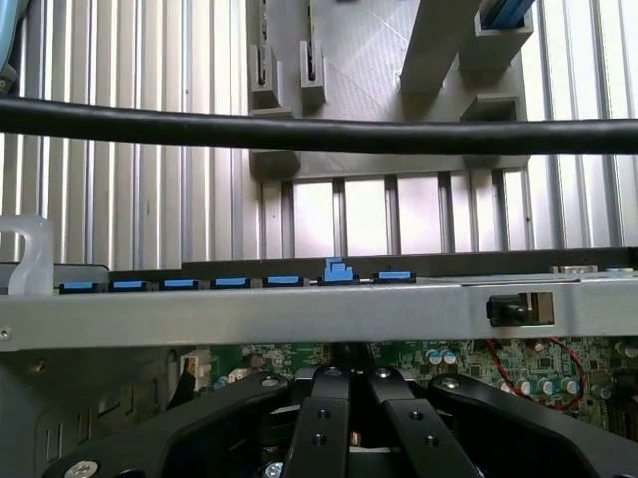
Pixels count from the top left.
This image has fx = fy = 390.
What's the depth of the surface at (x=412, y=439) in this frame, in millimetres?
79 mm
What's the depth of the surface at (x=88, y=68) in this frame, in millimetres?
318 mm
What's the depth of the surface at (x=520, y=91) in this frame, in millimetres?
289 mm
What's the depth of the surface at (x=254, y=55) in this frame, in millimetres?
283 mm
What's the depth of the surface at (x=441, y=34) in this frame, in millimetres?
224 mm
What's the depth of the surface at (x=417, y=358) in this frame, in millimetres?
264 mm
